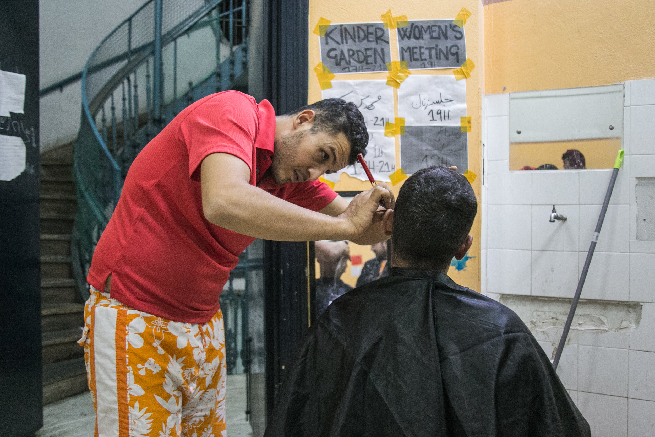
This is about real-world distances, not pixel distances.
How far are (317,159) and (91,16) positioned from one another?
5.11 meters

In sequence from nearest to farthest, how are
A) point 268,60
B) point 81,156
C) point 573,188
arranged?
point 268,60
point 573,188
point 81,156

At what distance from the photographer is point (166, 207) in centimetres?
107

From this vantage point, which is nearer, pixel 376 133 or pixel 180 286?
pixel 180 286

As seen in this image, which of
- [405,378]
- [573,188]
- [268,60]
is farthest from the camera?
[573,188]

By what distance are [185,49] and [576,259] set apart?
4989mm

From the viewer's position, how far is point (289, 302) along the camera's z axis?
1707 mm

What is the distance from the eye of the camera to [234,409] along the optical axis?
274 centimetres

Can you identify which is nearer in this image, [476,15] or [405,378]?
[405,378]

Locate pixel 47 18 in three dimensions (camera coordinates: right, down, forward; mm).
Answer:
(-3112, -2227, 4668)

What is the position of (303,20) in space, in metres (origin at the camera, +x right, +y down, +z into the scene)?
(-0.10, -0.83, 1.75)

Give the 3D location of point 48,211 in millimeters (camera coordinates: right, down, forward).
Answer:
(-2588, -66, 3889)

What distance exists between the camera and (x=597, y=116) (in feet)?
6.63

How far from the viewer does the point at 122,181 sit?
3514 millimetres

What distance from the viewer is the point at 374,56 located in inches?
70.8

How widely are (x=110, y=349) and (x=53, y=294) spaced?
293 cm

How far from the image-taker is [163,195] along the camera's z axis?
3.52ft

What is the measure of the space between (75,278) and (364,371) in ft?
10.9

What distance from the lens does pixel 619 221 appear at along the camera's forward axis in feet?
6.59

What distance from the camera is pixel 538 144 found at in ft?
6.98

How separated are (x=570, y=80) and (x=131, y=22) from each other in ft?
14.4

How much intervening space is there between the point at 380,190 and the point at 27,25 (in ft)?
7.40

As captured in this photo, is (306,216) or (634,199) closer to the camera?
(306,216)
